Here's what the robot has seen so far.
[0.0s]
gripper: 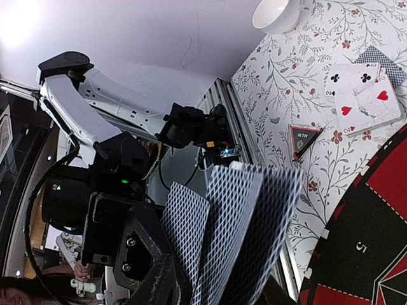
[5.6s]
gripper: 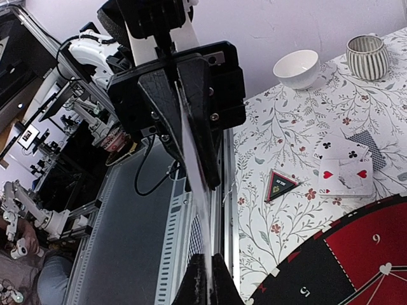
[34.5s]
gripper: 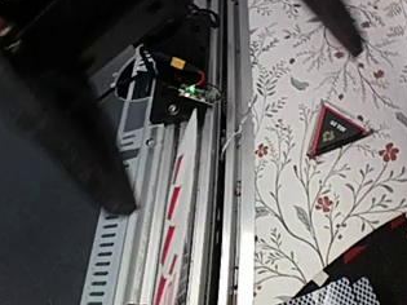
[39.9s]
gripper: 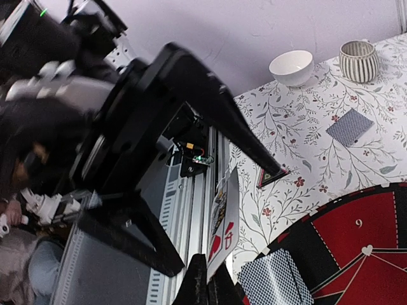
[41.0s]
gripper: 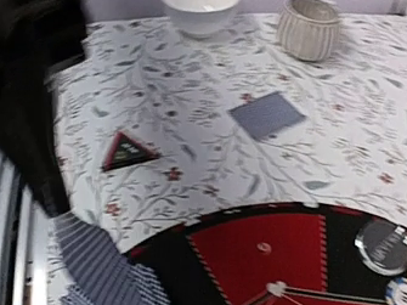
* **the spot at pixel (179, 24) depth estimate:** 60.6 centimetres
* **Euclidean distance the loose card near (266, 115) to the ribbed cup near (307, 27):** 14.9 centimetres
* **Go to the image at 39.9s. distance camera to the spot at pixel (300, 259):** 26.2 centimetres
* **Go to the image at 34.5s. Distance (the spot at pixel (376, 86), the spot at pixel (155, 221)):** 26.6 centimetres
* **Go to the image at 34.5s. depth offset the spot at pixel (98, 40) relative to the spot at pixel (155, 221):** -27.4 centimetres
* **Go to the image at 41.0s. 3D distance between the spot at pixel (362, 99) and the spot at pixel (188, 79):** 24.8 centimetres
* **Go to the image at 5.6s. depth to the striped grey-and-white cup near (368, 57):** 30.9 centimetres
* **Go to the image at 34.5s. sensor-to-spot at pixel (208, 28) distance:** 59.6 centimetres
